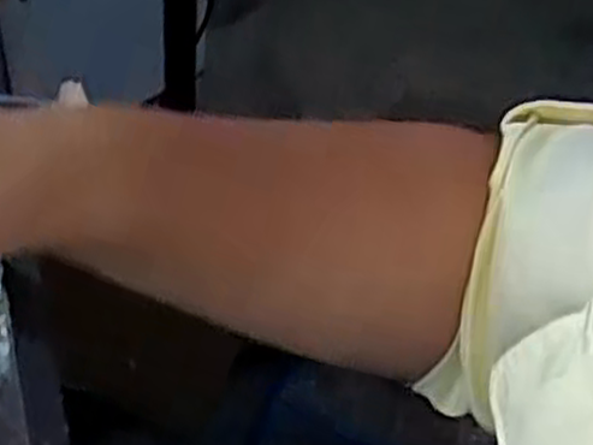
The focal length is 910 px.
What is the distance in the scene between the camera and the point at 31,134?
0.254 metres

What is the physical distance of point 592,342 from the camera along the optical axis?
0.248 metres

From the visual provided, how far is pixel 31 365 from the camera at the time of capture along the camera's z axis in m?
0.426

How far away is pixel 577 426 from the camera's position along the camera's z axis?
9.83 inches

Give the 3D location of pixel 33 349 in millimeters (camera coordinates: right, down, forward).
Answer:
(-126, 61, 431)

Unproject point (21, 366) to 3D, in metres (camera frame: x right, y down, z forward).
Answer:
(-0.128, 0.066, 0.418)

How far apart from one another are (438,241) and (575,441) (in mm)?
90

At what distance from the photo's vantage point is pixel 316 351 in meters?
0.337

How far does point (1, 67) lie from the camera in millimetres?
607

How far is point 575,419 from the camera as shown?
251 mm

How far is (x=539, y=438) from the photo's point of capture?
0.859 ft

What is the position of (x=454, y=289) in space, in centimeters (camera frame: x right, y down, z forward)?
(5.4, 2.3, 32.2)

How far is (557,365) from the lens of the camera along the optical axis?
0.847 feet
